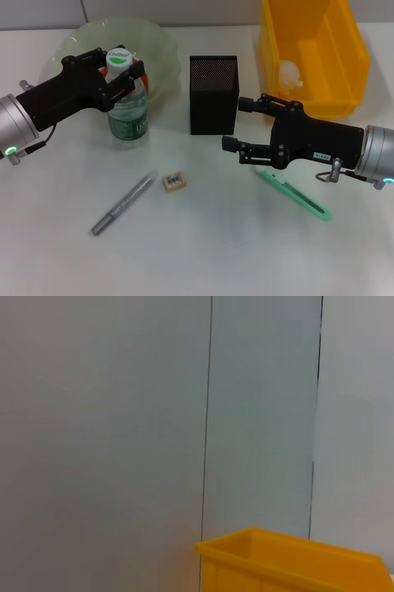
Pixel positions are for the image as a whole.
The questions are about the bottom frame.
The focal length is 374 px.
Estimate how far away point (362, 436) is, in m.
0.82
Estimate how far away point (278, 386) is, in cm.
73.3
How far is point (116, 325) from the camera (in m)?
0.43
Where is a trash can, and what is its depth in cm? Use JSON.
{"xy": [289, 564], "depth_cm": 53.5}
